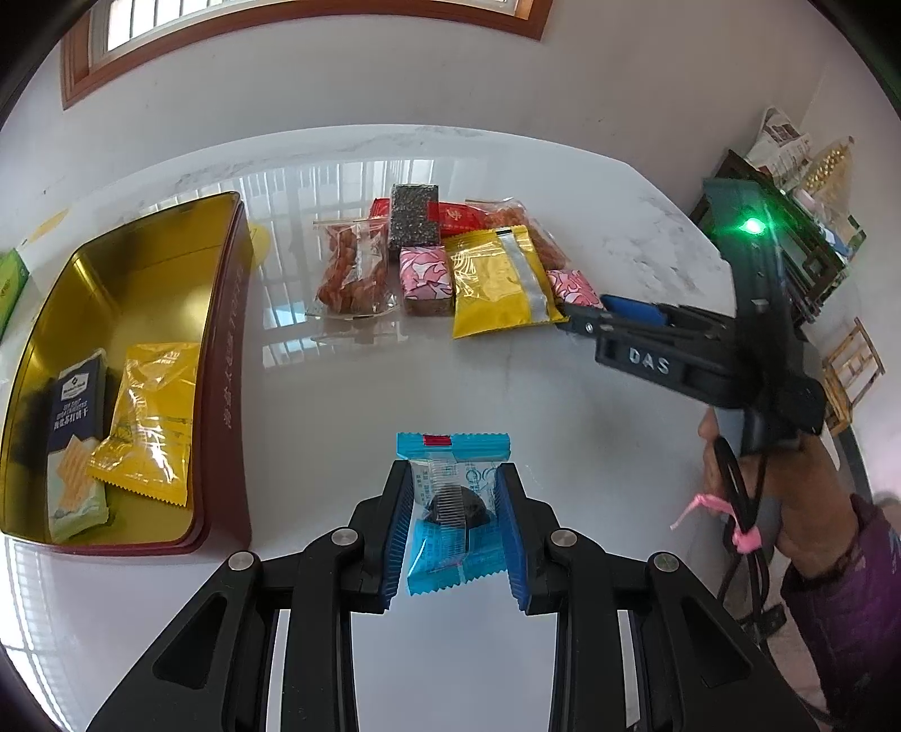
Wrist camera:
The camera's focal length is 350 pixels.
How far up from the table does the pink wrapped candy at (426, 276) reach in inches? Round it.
1 inch.
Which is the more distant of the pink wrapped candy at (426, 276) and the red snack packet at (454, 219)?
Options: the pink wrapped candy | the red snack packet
the red snack packet
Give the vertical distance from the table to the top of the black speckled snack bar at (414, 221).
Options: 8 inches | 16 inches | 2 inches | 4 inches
2 inches
